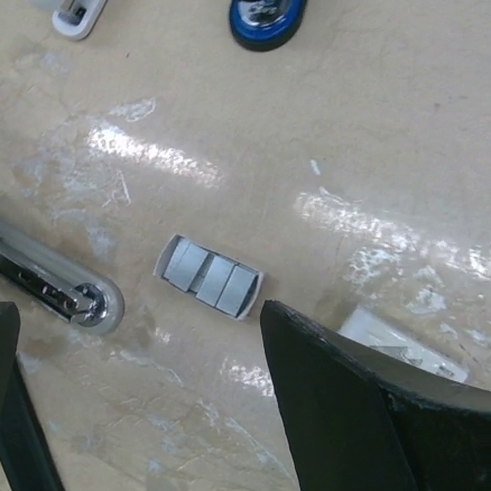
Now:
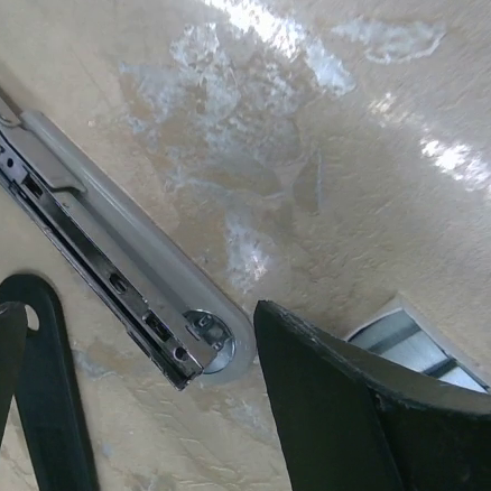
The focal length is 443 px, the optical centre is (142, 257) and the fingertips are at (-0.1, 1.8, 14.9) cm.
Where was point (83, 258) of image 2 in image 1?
[3, 271]
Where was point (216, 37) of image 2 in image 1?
[57, 133]
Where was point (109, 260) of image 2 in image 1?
[19, 266]
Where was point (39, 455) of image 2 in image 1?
[6, 454]
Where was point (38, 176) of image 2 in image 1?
out of view
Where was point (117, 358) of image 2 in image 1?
[44, 347]
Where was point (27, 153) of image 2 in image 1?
out of view
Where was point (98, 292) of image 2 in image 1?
[15, 287]
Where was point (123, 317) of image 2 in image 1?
[32, 297]
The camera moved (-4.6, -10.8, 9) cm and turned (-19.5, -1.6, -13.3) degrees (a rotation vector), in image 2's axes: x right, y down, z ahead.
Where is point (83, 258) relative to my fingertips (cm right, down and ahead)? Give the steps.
Match in image 1: (3, 271)
Lens distortion: small
Without the rotation = (3, 271) rotated by (19.5, 1.6, 13.3) degrees = (27, 84)
Shift in y = 84 − 258 = -174 px
Pixels from centre = 84 − 257 = -173 px
Depth = (focal length × move down − pixels from centre × move ahead) ÷ shift = (443 × (-10.8) − (-173) × 9) ÷ (-174) = (-4784.4 − (-1557)) ÷ (-174) = -3227.4 ÷ (-174) = 18.5 cm
Right of the camera = (x − centre x) × depth ÷ focal length = (83 − 142) × 18.5 ÷ 443 = -2.5 cm
Down from the camera = (y − centre y) × depth ÷ focal length = (258 − 257) × 18.5 ÷ 443 = 0.0 cm
From the fingertips = (right, down, depth) − fingertips = (-2.5, 0.0, 18.5) − (-0.1, 1.8, 14.9) = (-2.4, -1.8, 3.6) cm
Between the fingers? no
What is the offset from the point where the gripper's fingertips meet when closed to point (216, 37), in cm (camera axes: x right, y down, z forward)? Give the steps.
Match in image 1: (57, 133)
Lens distortion: small
Without the rotation = (57, 133) rotated by (19.5, 1.6, 13.3) degrees = (111, -72)
Shift in y = -72 − 37 = -109 px
Pixels from centre = -72 − 257 = -329 px
Depth = (focal length × move down − pixels from centre × move ahead) ÷ shift = (443 × (-10.8) − (-329) × 9) ÷ (-109) = (-4784.4 − (-2961)) ÷ (-109) = -1823.4 ÷ (-109) = 16.7 cm
Right of the camera = (x − centre x) × depth ÷ focal length = (216 − 142) × 16.7 ÷ 443 = 2.8 cm
Down from the camera = (y − centre y) × depth ÷ focal length = (37 − 257) × 16.7 ÷ 443 = -8.3 cm
From the fingertips = (right, down, depth) − fingertips = (2.8, -8.3, 16.7) − (-0.1, 1.8, 14.9) = (2.9, -10.1, 1.8) cm
Between the fingers? no
